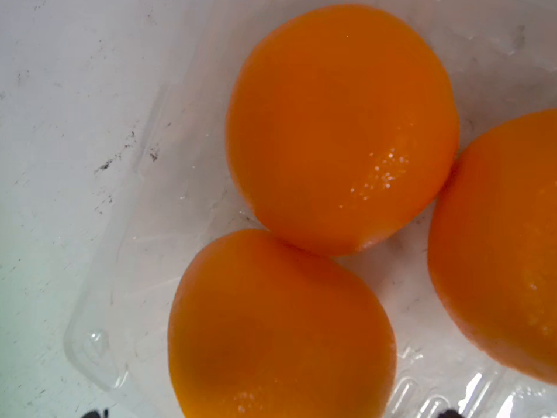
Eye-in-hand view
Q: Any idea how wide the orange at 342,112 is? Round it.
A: 7 cm
